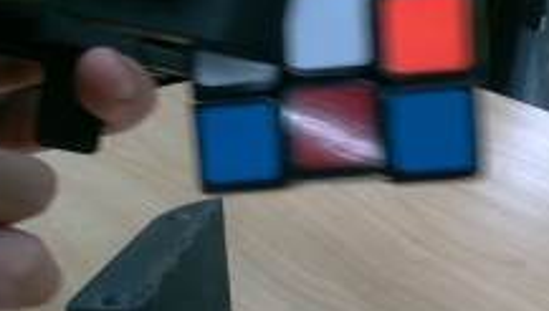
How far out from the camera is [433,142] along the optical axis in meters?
0.08

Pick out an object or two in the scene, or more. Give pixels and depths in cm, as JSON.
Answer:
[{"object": "cube", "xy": [345, 61], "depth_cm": 8.6}]

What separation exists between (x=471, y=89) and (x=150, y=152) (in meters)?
0.37

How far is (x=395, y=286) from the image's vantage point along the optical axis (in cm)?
28.2

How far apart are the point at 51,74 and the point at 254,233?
0.599 ft

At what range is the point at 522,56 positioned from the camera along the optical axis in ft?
4.62

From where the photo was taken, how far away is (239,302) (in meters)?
0.28

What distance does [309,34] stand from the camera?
8.7 centimetres

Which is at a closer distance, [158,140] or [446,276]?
[446,276]

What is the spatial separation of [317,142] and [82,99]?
0.298ft

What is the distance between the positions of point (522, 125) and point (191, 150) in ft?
0.95

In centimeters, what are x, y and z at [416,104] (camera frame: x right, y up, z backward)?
(2.2, 0.8, -8.3)

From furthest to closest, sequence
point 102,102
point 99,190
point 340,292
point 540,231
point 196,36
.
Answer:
1. point 99,190
2. point 540,231
3. point 340,292
4. point 102,102
5. point 196,36

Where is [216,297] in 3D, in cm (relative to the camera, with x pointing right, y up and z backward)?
(-1.1, -2.8, -11.0)

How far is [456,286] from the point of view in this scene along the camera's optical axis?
0.917 feet

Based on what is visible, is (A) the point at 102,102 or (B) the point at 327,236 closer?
(A) the point at 102,102

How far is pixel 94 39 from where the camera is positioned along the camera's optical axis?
170mm

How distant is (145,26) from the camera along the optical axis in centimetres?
8.5
